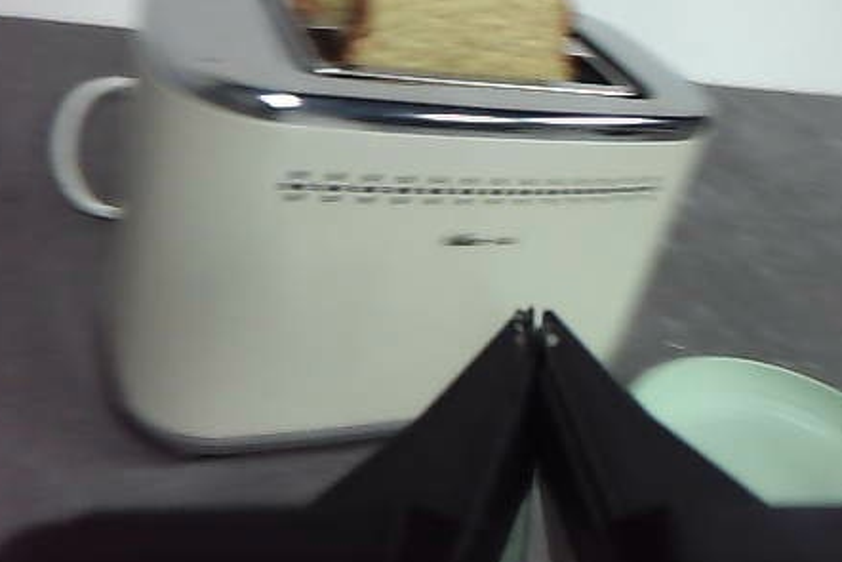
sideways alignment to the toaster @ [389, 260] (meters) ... left 0.057
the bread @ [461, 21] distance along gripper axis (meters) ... 0.242
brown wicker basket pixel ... No brown wicker basket in this image.
